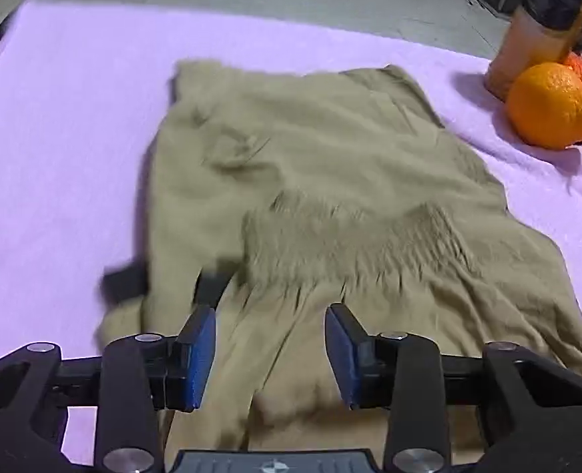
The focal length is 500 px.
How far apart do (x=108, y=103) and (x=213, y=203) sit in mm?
159

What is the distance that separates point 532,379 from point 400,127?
0.362 meters

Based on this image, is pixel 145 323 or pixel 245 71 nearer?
pixel 145 323

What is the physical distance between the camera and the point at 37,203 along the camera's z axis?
0.299 metres

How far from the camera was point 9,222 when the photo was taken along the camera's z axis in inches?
11.10

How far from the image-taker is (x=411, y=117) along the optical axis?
0.434 meters

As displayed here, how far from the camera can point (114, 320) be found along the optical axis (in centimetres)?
25.0

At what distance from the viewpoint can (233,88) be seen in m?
0.407

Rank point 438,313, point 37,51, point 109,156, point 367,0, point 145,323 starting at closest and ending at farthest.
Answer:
point 145,323 → point 438,313 → point 109,156 → point 37,51 → point 367,0

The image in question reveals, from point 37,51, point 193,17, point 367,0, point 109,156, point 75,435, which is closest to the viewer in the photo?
point 75,435

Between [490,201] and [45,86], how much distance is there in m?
0.391

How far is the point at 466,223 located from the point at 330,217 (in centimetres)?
10.4

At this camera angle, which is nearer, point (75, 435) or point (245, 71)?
point (75, 435)

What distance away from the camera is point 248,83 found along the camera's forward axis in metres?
0.415

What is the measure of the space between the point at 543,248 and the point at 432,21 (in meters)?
1.749

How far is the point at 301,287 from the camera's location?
0.917 ft

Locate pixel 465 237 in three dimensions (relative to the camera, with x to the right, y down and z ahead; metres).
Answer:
(0.120, 0.002, 0.329)

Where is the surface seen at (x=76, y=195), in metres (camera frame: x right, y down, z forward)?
(-0.144, -0.026, 0.312)

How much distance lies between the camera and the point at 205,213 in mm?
303

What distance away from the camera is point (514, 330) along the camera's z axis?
28.3 centimetres

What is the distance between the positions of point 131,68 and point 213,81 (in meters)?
0.090

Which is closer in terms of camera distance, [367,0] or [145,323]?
[145,323]

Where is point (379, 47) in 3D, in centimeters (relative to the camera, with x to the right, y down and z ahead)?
(11.0, -23.1, 57.3)
